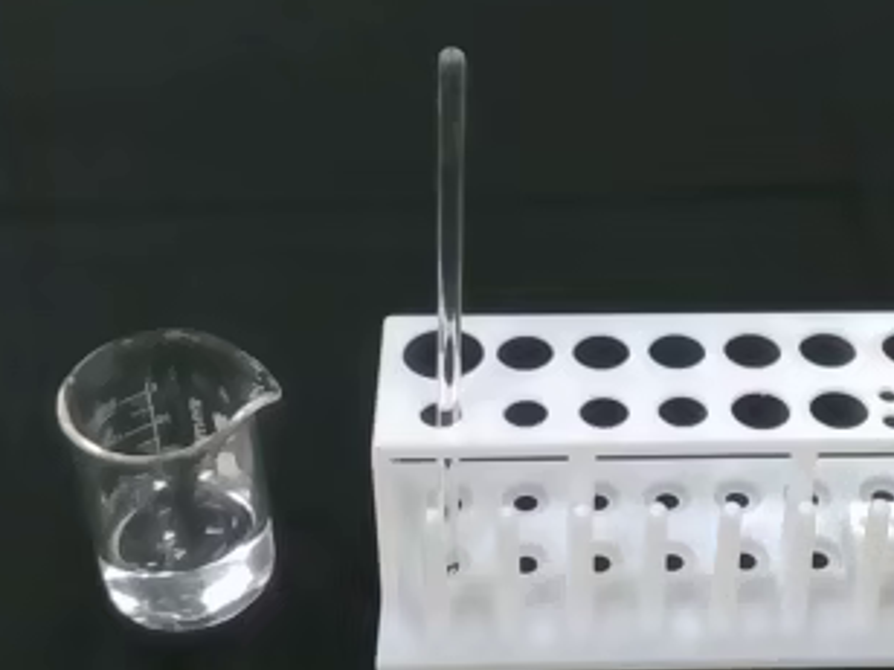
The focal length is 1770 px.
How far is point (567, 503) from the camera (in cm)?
66.4
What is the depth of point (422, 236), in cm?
85.4
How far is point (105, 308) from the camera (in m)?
0.806
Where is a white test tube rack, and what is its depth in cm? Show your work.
Pixel: (686, 491)
Opposite edges: (689, 313), (692, 667)
Size in pixels = √((692 - 689)² + (667 - 313)²) = 354 px
Actual size ≈ 13.2 cm
Distance from the camera = focal length × actual size / size in pixels = 1770 × 13.2 / 354 = 66.0 cm
